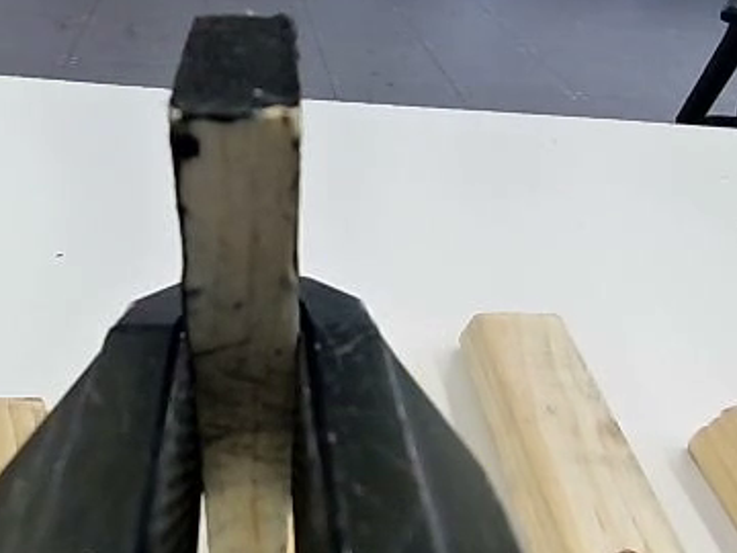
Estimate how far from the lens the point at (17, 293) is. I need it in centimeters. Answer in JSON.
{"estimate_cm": 22.1}
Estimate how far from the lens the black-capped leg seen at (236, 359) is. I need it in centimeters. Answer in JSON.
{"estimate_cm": 6.8}
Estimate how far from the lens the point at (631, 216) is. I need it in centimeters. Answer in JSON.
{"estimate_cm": 35.9}
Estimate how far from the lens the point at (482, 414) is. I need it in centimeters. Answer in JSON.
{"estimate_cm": 22.8}
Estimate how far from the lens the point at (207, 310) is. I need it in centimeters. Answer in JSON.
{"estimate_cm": 6.5}
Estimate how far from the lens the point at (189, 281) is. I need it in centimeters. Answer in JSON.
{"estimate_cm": 6.3}
